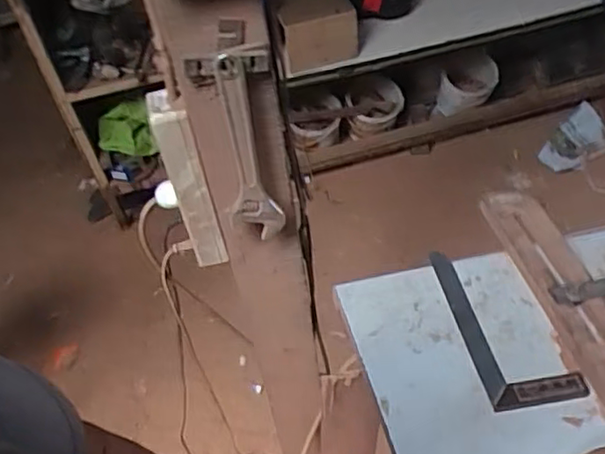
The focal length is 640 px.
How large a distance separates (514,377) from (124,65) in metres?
1.372

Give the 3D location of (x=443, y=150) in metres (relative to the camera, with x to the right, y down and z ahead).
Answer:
(0.485, -0.262, 2.201)

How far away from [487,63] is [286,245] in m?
1.540

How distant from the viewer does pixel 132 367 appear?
200.0cm

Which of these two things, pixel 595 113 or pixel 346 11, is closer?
pixel 346 11

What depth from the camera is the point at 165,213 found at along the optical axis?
76.4 cm

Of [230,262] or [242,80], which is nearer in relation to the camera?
[242,80]

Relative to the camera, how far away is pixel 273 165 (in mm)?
727

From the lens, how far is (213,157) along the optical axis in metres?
0.682

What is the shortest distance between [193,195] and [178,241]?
3.98 inches

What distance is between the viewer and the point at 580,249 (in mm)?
897

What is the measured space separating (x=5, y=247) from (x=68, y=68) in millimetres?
715

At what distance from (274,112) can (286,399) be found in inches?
22.81

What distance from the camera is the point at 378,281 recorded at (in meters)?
0.856

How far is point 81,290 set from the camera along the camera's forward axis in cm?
210.1

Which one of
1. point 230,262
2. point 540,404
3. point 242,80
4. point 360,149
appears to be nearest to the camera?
point 242,80

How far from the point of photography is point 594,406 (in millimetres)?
725

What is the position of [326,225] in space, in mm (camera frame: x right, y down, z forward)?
(77, -4, 2050)

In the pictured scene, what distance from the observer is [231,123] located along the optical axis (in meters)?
0.648

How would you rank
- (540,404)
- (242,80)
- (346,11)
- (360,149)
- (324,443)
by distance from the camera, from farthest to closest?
1. (360,149)
2. (346,11)
3. (324,443)
4. (540,404)
5. (242,80)

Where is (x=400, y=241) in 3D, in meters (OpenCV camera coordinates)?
(0.322, 0.048, 2.099)

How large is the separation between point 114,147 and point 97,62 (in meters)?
0.271

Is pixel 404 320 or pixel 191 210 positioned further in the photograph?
pixel 404 320
